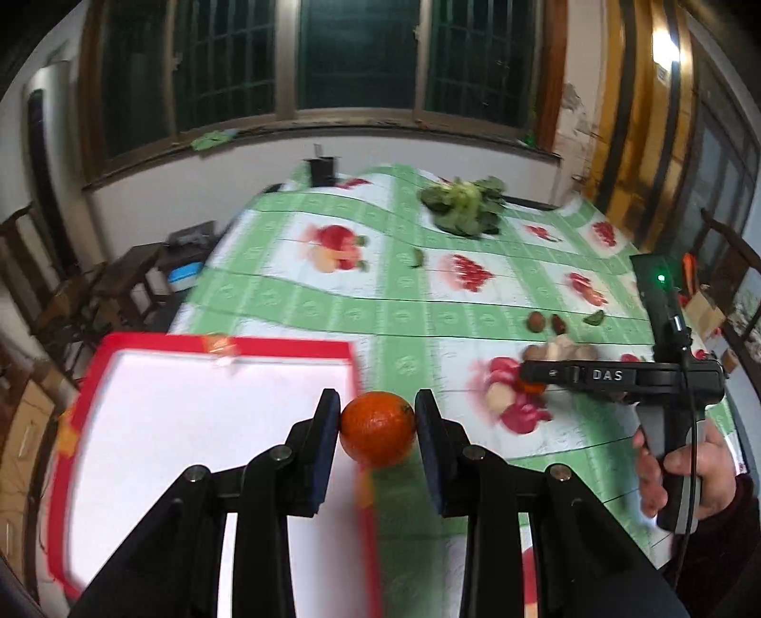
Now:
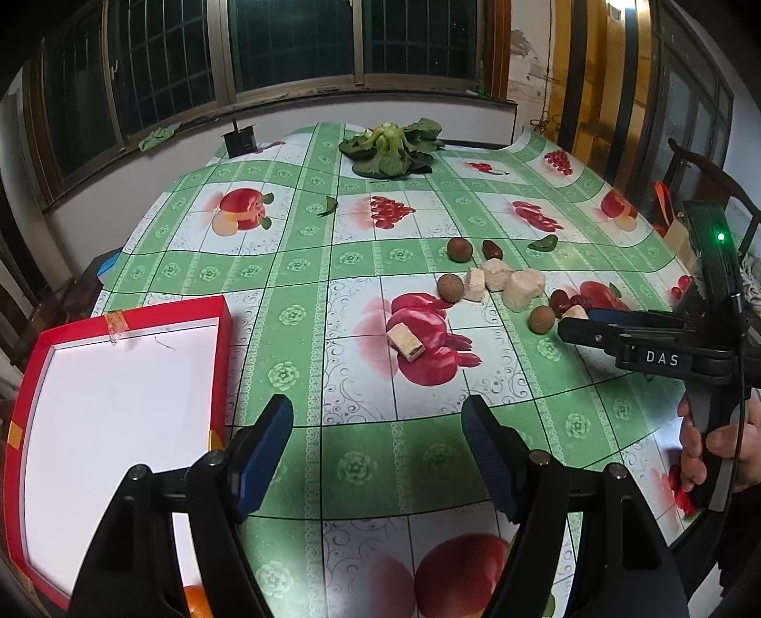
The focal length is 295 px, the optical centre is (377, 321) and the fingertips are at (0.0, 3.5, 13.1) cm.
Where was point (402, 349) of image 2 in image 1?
[498, 404]
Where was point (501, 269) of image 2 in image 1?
[570, 344]
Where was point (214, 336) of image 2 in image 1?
[340, 377]
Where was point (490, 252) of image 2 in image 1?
[557, 325]
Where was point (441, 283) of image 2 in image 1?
[527, 352]
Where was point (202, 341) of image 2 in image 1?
[319, 378]
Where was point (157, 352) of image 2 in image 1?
[268, 382]
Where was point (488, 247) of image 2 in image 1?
[556, 321]
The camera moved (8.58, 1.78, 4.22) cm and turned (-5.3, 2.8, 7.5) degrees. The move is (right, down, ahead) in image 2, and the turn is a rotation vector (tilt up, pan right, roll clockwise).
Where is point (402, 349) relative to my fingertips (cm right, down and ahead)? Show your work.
Match in image 1: (498, 404)
Lens distortion: too large to triangulate
Estimated depth ≈ 19.5 cm
Right of the camera = (x − centre x) × depth / focal length = (402 − 377) × 19.5 / 295 = 1.7 cm
Down from the camera = (y − centre y) × depth / focal length = (349 − 321) × 19.5 / 295 = 1.9 cm
Offset = (right, down, depth) − fingertips = (1.7, 1.9, 19.5) − (0.0, 3.5, 13.1) = (1.7, -1.6, 6.4) cm
Is that point where the fingertips would close? no
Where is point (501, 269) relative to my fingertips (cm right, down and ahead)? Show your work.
Match in image 1: (570, 344)
Lens distortion: too large to triangulate
Estimated depth ≈ 23.2 cm
Right of the camera ≈ 10.6 cm
Down from the camera ≈ -4.5 cm
Offset = (right, down, depth) − fingertips = (10.6, -4.5, 23.2) − (0.0, 3.5, 13.1) = (10.6, -8.0, 10.1) cm
Is that point where the fingertips would close? no
